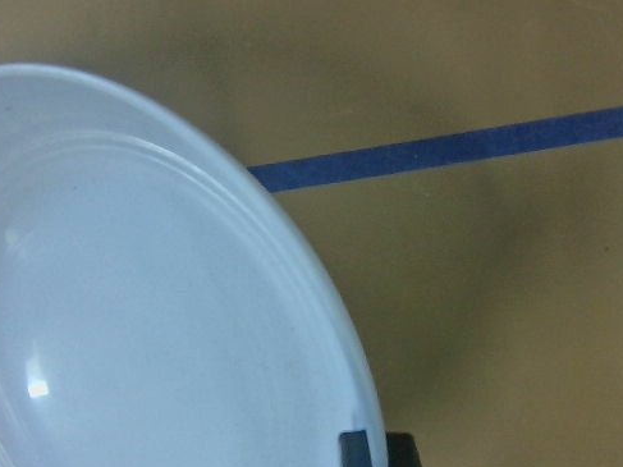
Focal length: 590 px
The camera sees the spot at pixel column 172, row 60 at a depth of twenty centimetres.
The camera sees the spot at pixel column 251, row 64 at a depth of twenty centimetres.
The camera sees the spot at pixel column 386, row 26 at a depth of nineteen centimetres.
